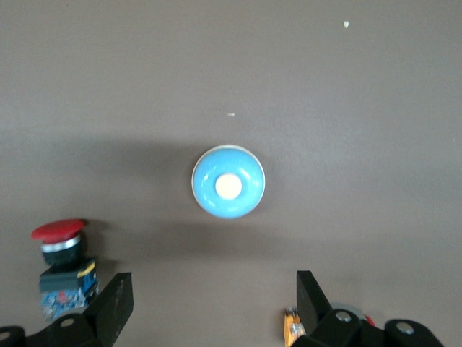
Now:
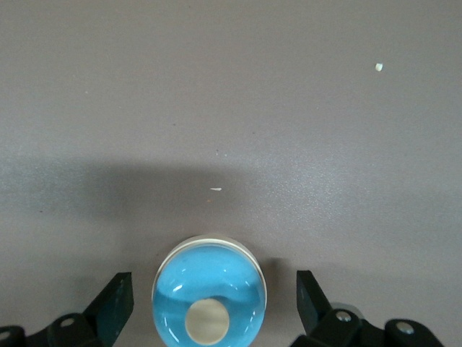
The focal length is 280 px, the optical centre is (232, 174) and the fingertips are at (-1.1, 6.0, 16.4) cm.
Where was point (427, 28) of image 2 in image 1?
out of view
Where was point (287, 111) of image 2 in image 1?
[279, 59]
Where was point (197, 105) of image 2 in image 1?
[216, 56]
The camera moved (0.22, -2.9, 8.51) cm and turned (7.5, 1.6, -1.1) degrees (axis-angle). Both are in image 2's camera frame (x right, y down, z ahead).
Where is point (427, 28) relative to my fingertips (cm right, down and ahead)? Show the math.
In image 1: out of view, so can't triangulate
Depth by eye ≈ 17.6 cm
Right of the camera ≈ 12.4 cm
Down from the camera ≈ -9.3 cm
From the fingertips = (right, down, depth) - fingertips = (12.4, -9.3, 17.6) - (-1.1, 6.0, 16.4) = (13.5, -15.3, 1.2) cm
Between the fingers? no
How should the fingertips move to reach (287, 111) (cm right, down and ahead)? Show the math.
In image 1: (279, 59)
Lens distortion: small
Corrected for the turn = (279, 59) rotated by (-7.5, -1.6, 1.1) degrees = (271, 101)
Parallax in x = 271 - 287 = -16 px
Pixels from centre = 271 - 232 = 39 px
Depth = (focal length · move right - pixels from centre · move ahead) / parallax = (280 · 0.22 - 39 · 8.51) / (-16) = (61.6 - 331.89) / (-16) = -270.29 / (-16) = 16.9 cm
Right of the camera = (x - centre x) · depth / focal length = (287 - 232) · 16.9 / 280 = 3.3 cm
Down from the camera = (y - centre y) · depth / focal length = (111 - 174) · 16.9 / 280 = -3.8 cm
From the fingertips = (right, down, depth) - fingertips = (3.3, -3.8, 16.9) - (-1.1, 6.0, 16.4) = (4.4, -9.8, 0.5) cm
Between the fingers? no
